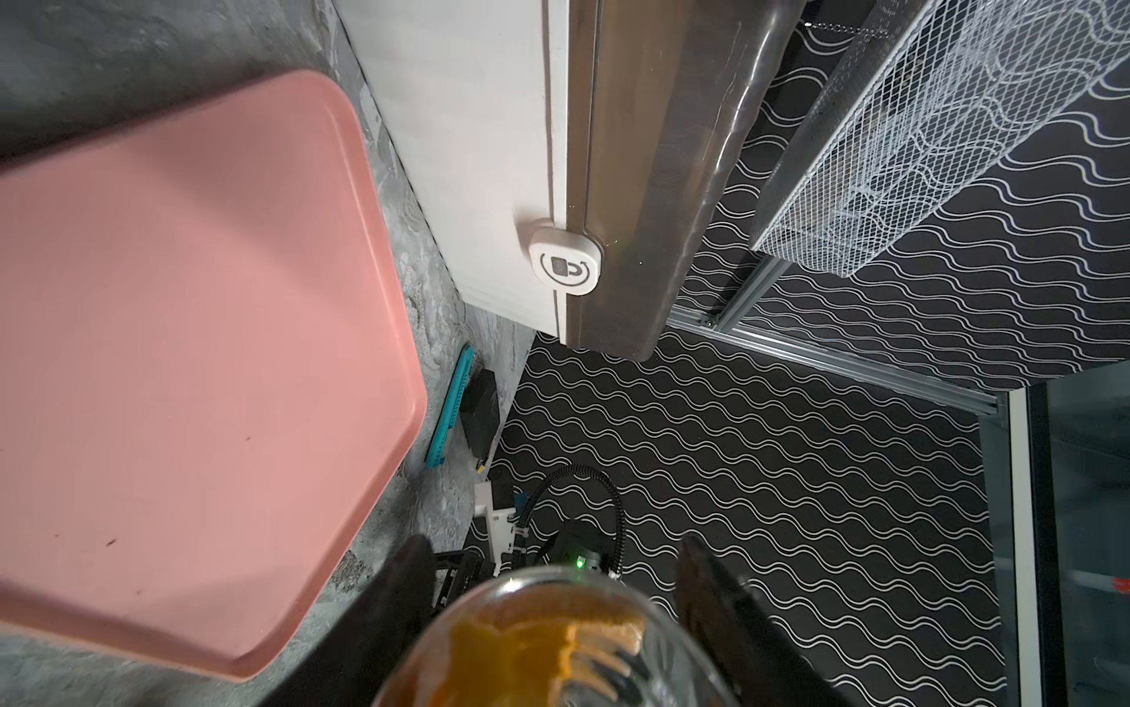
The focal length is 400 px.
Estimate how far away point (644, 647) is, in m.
0.075
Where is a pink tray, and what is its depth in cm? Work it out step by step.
Position in the image: (213, 399)
Edges: (213, 99), (213, 673)
Span in pixels = 673 - 99 = 574 px
Physical span: about 29.3 cm
Distance from the camera = focal length * physical span / span in pixels = 400 * 29.3 / 574 = 20.4 cm
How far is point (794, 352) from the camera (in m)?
0.869
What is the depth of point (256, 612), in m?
0.264
